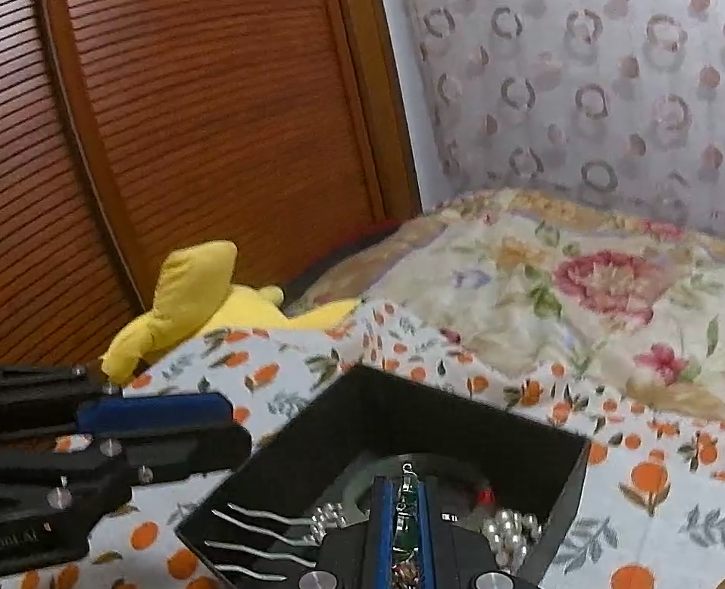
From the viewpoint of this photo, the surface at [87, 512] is 9.8 cm away.
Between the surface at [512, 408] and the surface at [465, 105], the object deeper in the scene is the surface at [465, 105].
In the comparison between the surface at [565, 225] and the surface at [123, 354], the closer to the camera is the surface at [123, 354].
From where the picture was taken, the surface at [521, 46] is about 168.3 cm away.
